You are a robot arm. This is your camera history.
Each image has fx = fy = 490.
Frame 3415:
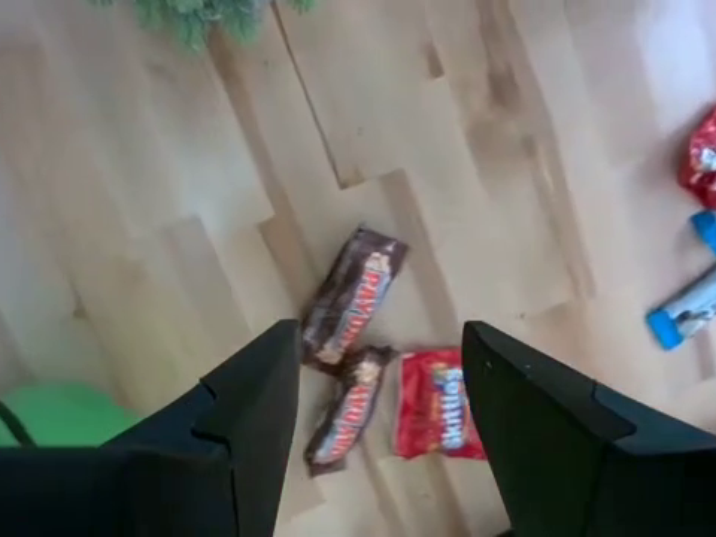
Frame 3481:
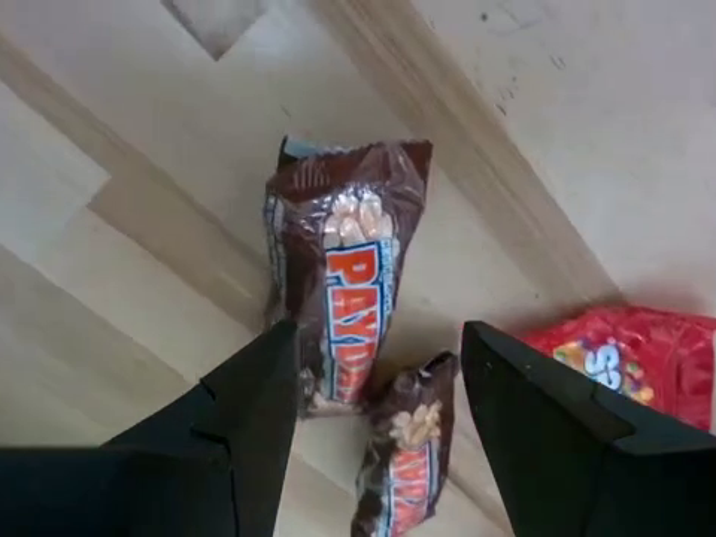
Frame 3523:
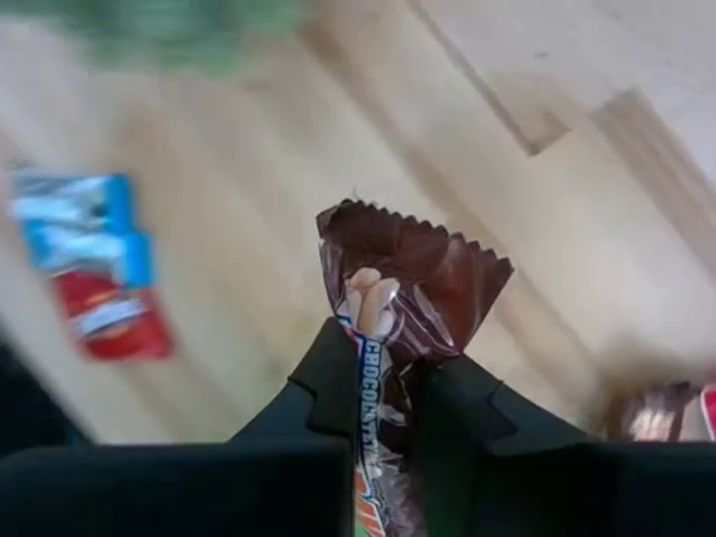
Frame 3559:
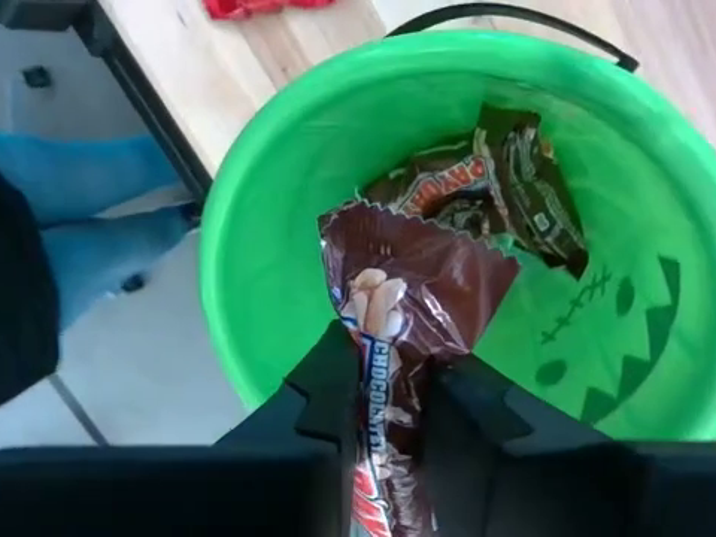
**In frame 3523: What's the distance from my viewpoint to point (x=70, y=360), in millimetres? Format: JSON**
{"result_mm": 341}

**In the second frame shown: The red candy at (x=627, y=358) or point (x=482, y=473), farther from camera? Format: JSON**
{"result": "point (x=482, y=473)"}

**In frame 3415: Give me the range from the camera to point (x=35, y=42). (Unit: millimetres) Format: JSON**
{"result_mm": 269}

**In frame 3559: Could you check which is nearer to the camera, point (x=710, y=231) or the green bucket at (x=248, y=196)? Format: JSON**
{"result": "point (x=710, y=231)"}

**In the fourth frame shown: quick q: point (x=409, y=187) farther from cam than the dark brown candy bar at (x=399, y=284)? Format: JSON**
{"result": true}

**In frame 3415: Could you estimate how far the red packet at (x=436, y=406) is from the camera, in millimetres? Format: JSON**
{"result_mm": 329}

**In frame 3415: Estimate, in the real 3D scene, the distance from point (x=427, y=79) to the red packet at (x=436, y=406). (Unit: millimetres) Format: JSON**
{"result_mm": 213}

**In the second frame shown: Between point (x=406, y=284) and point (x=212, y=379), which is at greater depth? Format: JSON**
{"result": "point (x=406, y=284)"}

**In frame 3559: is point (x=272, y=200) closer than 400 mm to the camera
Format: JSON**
{"result": true}

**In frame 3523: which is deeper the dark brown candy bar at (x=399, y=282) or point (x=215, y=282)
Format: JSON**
{"result": "point (x=215, y=282)"}

